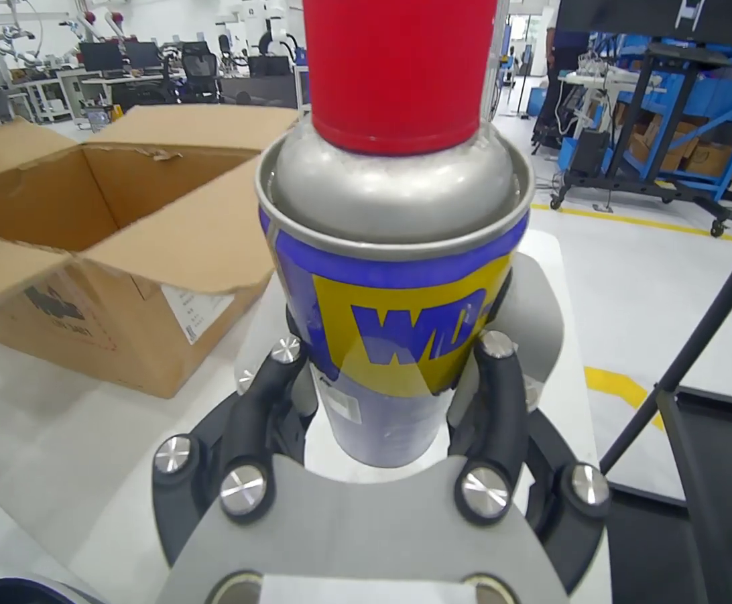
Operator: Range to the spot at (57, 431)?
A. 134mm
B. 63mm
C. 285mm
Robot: C
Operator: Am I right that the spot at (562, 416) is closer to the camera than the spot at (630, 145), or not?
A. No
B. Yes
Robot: B
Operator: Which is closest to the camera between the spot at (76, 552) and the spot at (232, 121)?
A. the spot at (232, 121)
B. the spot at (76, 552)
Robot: B
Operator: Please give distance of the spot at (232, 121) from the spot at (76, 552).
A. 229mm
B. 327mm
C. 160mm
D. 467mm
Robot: D
